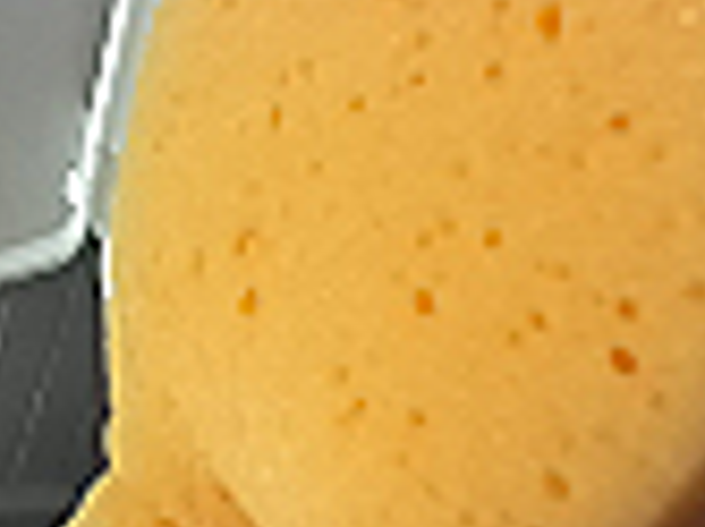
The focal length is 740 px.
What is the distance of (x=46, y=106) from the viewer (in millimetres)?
411

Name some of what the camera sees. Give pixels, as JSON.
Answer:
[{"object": "sponge", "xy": [530, 259]}]

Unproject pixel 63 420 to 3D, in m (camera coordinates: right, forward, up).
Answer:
(-0.378, 0.929, -0.206)

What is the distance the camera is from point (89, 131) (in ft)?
1.382

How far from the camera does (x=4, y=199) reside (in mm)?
418

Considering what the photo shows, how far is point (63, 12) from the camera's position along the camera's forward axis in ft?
1.300

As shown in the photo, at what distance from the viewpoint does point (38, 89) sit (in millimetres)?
406

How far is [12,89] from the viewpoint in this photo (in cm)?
39.9

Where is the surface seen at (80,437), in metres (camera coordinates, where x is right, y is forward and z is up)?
(-0.369, 0.966, -0.237)

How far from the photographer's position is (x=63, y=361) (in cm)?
87.5

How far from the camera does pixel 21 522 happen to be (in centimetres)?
93.1
